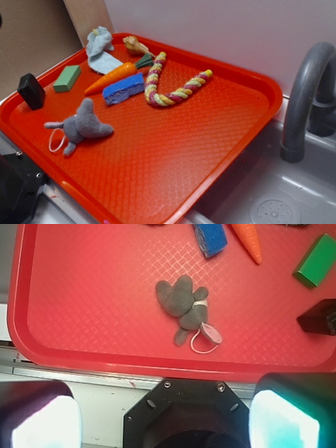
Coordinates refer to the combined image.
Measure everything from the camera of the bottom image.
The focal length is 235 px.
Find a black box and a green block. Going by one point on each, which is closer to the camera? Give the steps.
Black box: pixel (329, 317), depth ≈ 22.5 cm
Green block: pixel (317, 260), depth ≈ 26.1 cm
Compare the depths: 22.5 < 26.1
Closer to the camera: black box
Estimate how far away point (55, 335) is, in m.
0.282
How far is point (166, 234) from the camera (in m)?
0.285
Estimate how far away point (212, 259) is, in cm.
28.1
